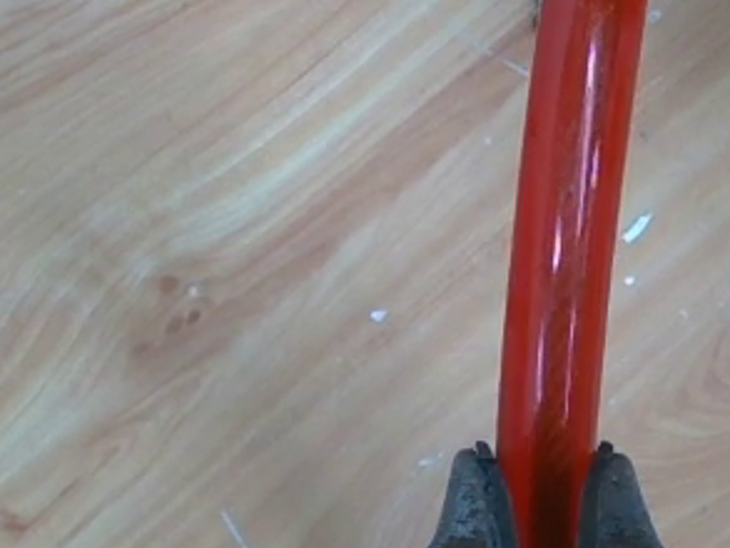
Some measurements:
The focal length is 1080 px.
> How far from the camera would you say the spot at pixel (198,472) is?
It's about 29.4 centimetres away.
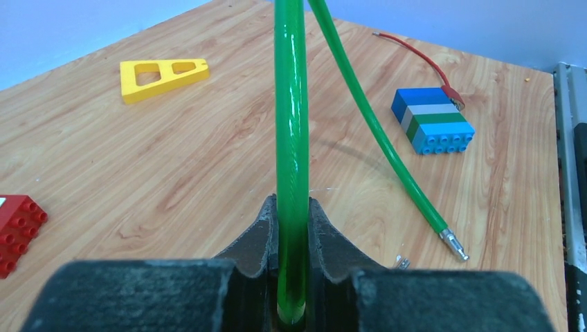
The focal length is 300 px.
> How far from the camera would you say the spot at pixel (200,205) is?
It's about 30.2 centimetres away.
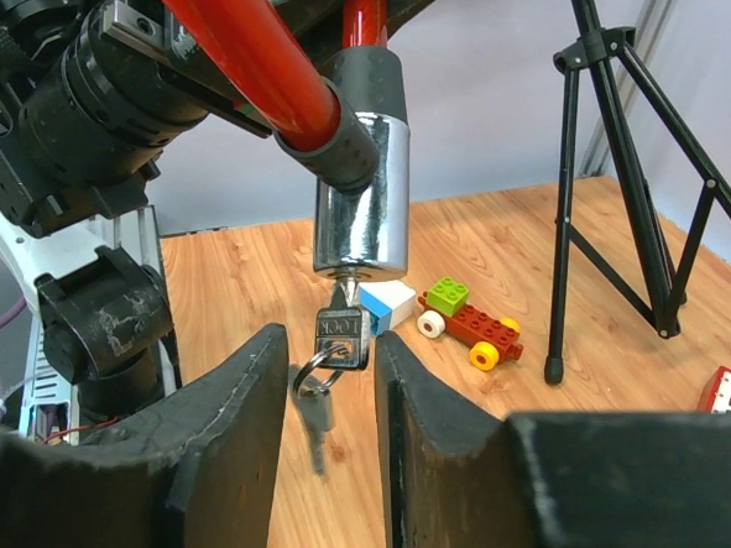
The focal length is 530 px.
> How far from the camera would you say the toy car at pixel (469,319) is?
It's about 54.7 centimetres away.
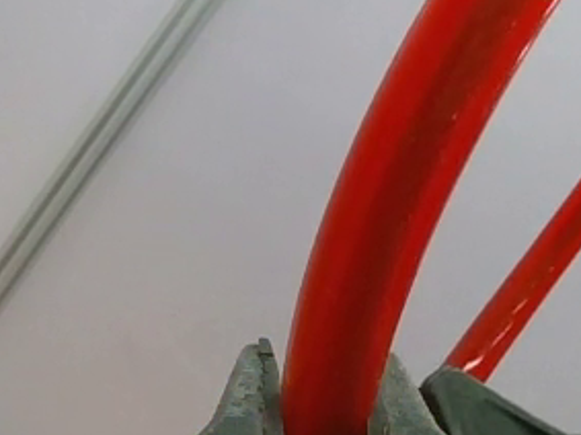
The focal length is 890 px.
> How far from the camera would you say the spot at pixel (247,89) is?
It's about 101.5 centimetres away.
